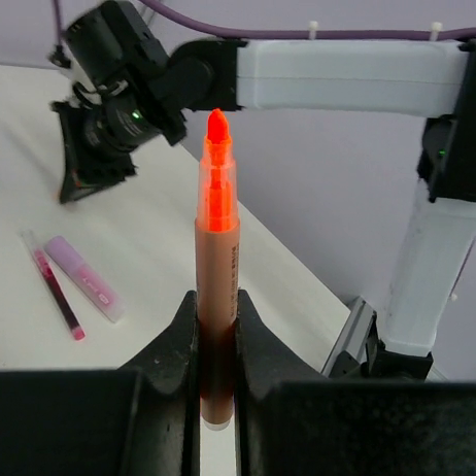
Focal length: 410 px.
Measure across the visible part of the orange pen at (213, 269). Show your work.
Physical span ≈ 1.1 cm
Opposite edges: (196, 269), (237, 269)
Span in pixels = 237 − 196 = 41 px
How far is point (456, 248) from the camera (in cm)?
38.0
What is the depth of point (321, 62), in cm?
32.7
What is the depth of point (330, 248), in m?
0.828
